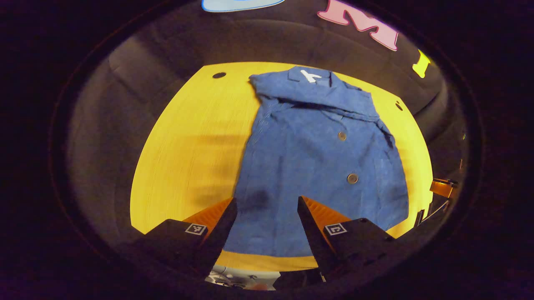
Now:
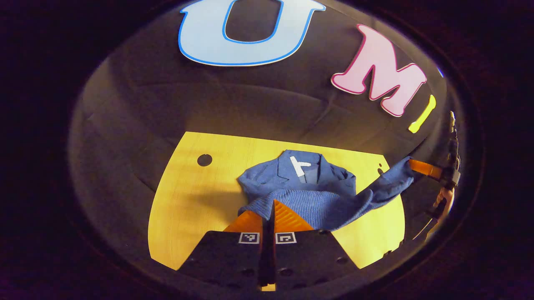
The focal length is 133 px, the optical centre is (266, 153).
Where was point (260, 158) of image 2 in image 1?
[271, 70]
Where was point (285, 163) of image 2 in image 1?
[296, 72]
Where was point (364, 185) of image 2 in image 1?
[385, 115]
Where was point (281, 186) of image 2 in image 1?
[293, 86]
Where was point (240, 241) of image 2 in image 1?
on the gripper
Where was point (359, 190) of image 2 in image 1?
[380, 116]
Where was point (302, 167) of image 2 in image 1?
[313, 77]
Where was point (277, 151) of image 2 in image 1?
[287, 67]
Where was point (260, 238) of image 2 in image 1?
on the gripper
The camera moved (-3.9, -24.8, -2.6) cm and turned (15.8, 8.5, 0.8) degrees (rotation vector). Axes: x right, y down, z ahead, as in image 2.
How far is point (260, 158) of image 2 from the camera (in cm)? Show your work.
In image 1: (271, 70)
Lens distortion: too large to triangulate
Depth ≈ 51.8 cm
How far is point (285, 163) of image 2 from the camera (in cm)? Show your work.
In image 1: (296, 72)
Lens distortion: too large to triangulate
Depth ≈ 49.5 cm
